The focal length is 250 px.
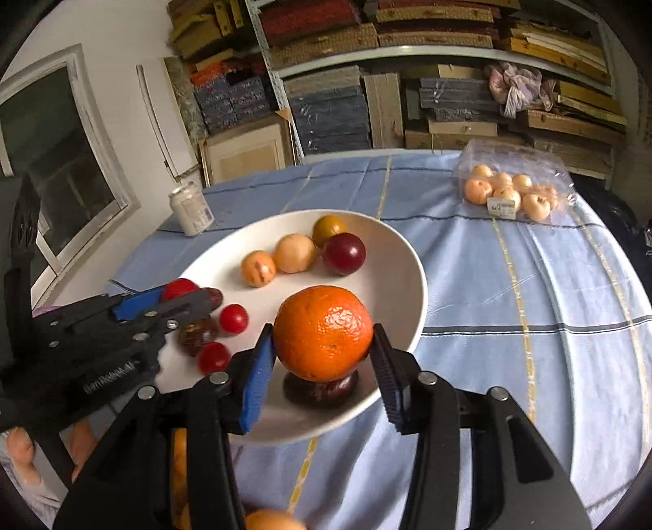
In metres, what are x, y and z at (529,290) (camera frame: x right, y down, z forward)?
(0.193, 0.021, 0.174)

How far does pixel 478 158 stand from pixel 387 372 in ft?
1.125

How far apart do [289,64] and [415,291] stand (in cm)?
127.2

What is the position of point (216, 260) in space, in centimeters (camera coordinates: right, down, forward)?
(-12.7, -0.9, 28.4)

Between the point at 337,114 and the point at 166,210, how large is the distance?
3.593 ft

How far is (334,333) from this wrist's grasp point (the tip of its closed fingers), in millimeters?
31

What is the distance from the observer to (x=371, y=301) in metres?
0.210

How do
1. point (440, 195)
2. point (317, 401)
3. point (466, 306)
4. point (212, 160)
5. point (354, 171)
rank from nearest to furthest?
point (317, 401), point (466, 306), point (440, 195), point (354, 171), point (212, 160)

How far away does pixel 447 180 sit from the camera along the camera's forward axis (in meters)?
0.349

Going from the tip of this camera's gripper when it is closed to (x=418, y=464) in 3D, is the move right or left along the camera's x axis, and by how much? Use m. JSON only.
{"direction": "right", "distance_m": 0.022}

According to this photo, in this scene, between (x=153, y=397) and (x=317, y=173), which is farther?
(x=317, y=173)

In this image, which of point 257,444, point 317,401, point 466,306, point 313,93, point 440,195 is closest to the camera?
point 257,444

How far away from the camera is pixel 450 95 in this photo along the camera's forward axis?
0.814m

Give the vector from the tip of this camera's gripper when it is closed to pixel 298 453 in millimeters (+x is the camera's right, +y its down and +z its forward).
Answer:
(-17, 87, 5)

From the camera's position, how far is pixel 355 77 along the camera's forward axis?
92.3 cm

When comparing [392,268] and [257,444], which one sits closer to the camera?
[257,444]

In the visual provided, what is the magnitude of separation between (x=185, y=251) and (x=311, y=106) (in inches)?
42.25

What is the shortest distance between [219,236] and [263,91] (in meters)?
1.187

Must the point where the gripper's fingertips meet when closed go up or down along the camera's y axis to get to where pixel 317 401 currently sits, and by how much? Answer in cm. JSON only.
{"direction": "down", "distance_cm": 4.4}

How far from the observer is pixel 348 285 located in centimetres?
23.0

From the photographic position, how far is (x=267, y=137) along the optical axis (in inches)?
45.46

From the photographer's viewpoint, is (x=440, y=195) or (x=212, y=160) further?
(x=212, y=160)

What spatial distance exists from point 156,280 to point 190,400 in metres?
0.358

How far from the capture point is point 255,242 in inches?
11.77

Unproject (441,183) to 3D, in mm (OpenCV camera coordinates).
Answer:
(187, -134, 346)

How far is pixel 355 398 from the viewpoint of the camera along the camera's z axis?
0.424 ft

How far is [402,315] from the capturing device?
0.566 ft
